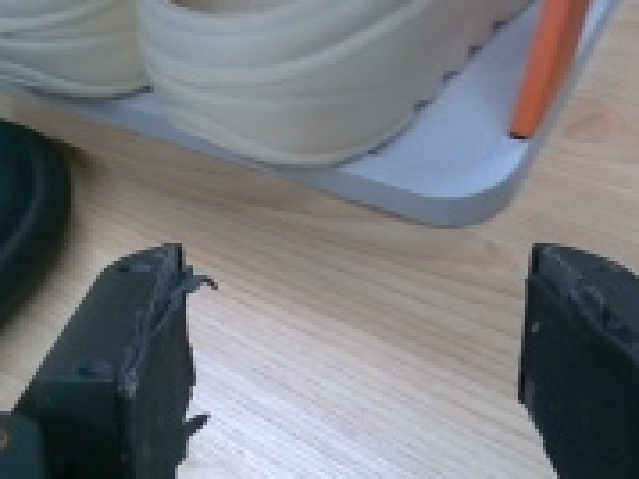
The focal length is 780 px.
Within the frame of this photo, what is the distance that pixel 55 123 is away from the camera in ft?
0.950

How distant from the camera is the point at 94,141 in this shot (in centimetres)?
28.0

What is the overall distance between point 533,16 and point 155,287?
22.0 centimetres

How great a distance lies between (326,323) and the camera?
216 mm

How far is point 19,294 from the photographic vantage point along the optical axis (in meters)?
0.227

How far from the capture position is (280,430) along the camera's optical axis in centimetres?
19.7

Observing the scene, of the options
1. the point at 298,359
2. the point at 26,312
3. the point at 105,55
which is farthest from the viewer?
the point at 105,55

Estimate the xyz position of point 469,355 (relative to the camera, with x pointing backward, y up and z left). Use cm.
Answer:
(-20.3, -3.0, -3.9)

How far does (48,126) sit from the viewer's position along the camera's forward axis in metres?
0.289

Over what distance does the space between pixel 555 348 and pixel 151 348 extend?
0.048m

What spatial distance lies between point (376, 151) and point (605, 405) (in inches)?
6.45

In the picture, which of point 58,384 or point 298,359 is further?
point 298,359

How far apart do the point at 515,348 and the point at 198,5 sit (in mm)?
138

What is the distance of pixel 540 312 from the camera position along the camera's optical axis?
0.099 m

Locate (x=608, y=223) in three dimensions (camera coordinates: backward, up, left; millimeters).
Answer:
(-224, 4, -82)

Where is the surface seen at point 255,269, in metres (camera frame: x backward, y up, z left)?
(-0.231, -0.009, 0.019)

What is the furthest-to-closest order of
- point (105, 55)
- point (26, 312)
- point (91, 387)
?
point (105, 55) > point (26, 312) > point (91, 387)

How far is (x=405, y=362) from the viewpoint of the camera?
0.204 meters

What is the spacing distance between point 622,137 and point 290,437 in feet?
0.455

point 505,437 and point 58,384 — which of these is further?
point 505,437

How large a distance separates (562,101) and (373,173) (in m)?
0.069

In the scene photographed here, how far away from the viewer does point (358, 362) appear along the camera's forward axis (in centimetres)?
20.6
